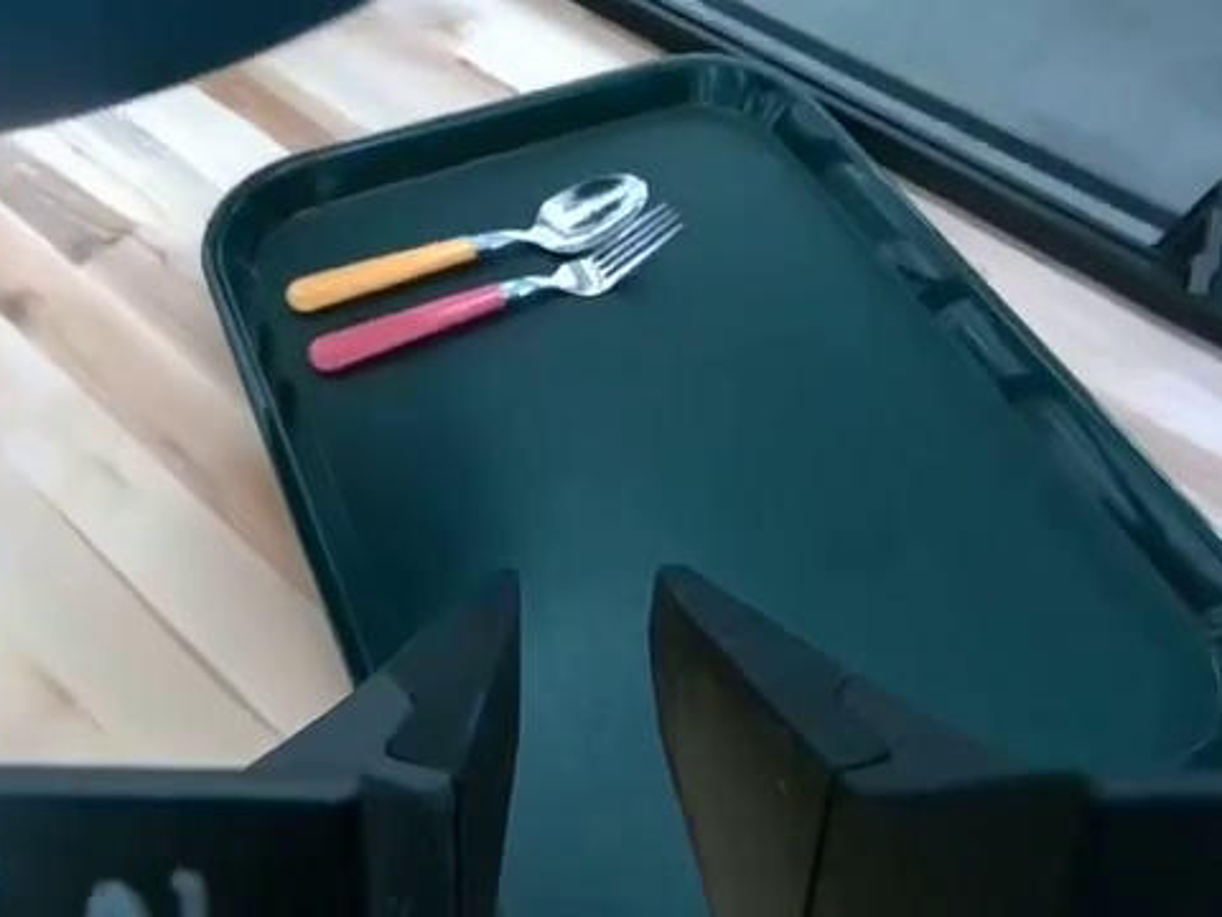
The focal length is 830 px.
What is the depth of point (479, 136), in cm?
48.1
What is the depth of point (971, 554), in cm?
37.8
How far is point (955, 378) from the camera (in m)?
0.425
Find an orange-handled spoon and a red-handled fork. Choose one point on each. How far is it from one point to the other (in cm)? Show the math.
Orange-handled spoon: at (449, 250), depth: about 43.4 cm
Red-handled fork: at (487, 301), depth: about 42.1 cm
Gap in the image plane: about 3.6 cm
Depth gap = 43.4 - 42.1 = 1.3 cm
Straight-line distance = sqrt(gap in the image plane^2 + depth gap^2) = sqrt(3.6^2 + 1.3^2) = 3.8 cm
